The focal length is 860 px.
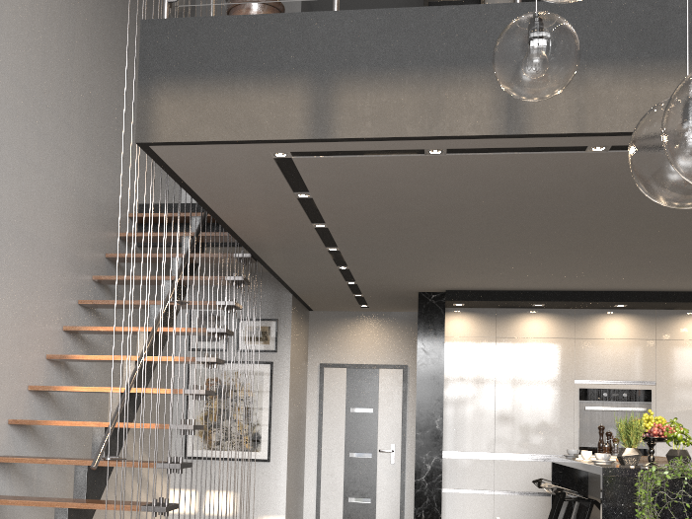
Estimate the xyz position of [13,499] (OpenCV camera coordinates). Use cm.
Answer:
(-184, 132, 457)

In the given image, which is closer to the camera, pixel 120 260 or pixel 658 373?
pixel 120 260

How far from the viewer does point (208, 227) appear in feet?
24.6

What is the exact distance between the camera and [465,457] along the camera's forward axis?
8.27 m

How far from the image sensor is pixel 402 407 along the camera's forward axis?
944 centimetres

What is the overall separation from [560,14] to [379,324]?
234 inches

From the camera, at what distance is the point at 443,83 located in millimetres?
4012

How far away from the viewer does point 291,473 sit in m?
8.56

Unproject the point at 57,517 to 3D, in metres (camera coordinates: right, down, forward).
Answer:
(-1.57, 1.40, 4.51)

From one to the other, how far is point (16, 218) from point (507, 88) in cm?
415

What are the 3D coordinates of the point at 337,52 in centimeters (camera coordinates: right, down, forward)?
(-5, -93, 409)

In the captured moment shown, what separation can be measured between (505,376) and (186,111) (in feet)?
16.9

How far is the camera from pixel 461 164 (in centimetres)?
437

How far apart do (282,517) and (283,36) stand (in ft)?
17.7

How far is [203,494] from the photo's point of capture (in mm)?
8300

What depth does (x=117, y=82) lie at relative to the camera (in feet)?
23.5

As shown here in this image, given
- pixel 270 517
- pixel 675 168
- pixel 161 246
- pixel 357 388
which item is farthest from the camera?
pixel 357 388

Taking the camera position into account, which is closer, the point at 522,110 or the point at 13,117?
the point at 522,110

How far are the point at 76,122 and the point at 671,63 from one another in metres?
4.12

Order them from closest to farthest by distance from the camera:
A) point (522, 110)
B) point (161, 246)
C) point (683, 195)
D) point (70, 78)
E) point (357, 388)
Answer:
point (683, 195)
point (522, 110)
point (70, 78)
point (161, 246)
point (357, 388)

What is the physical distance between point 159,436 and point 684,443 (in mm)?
4779

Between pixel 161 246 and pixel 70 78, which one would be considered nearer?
pixel 70 78

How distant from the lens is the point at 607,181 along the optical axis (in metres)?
4.60
